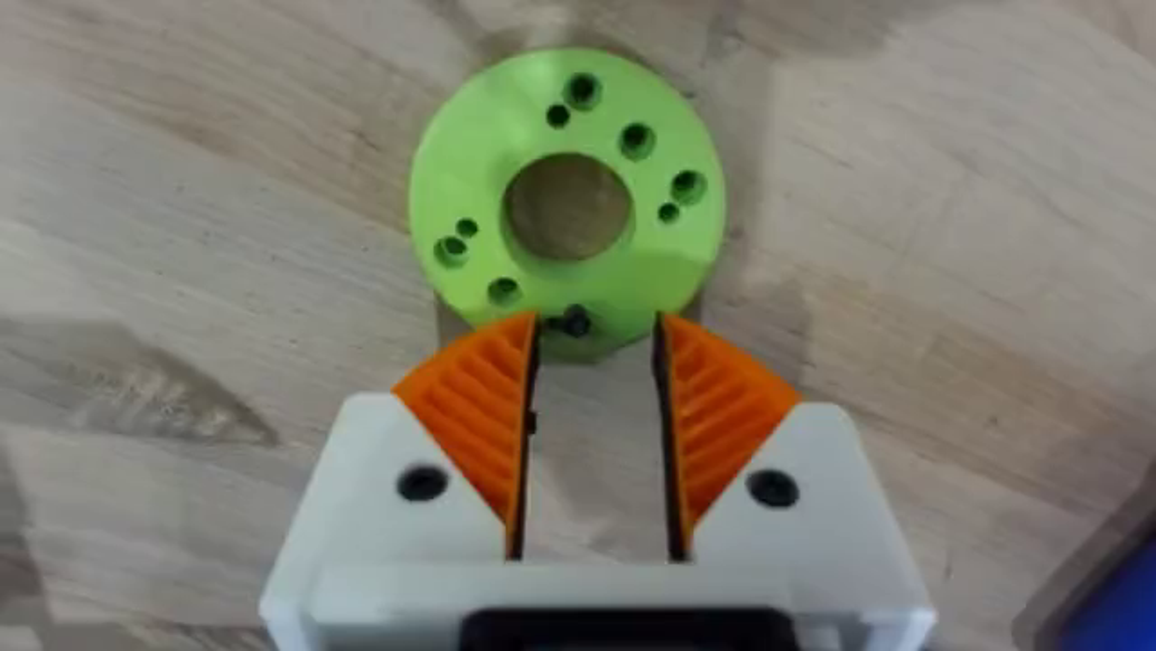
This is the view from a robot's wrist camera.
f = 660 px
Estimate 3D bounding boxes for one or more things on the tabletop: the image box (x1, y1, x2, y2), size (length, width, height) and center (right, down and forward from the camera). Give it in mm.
- green plastic ring: [410, 49, 726, 360]; [81, 77, 36]; [-2, -36, 187] mm

